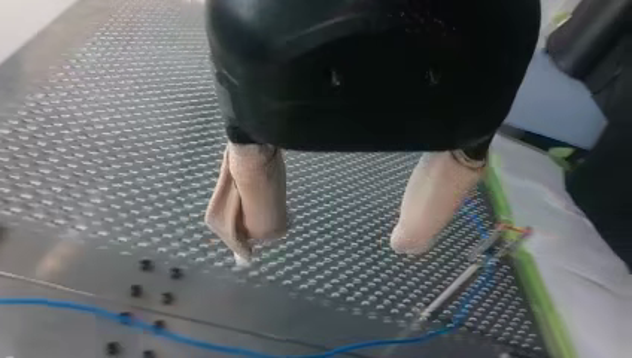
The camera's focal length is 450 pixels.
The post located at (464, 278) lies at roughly 515 millimeters from the camera.
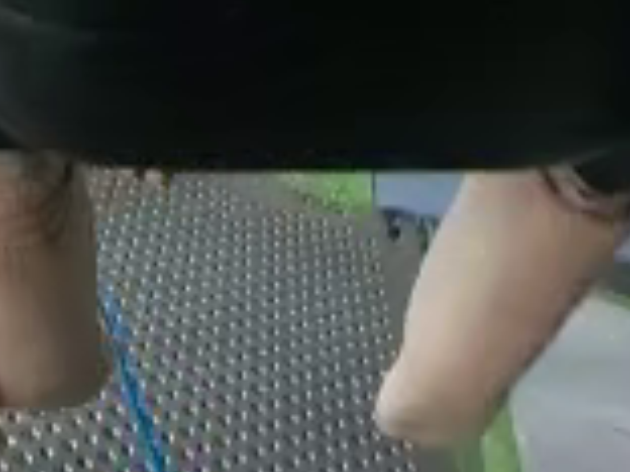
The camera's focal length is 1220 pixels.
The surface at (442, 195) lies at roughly 1044 millimeters from the camera.
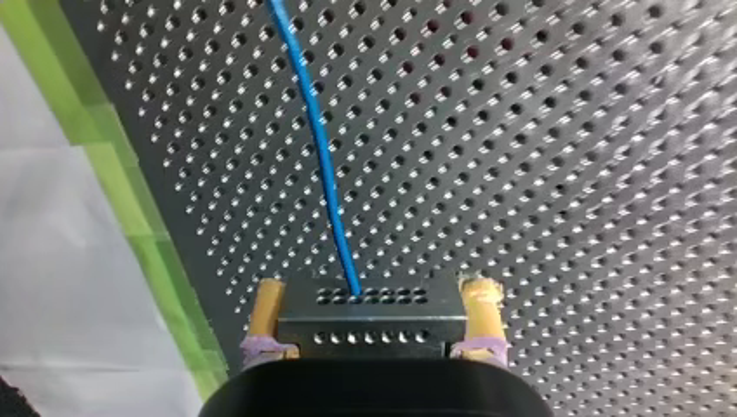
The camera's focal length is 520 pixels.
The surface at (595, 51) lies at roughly 302 millimeters from the camera.
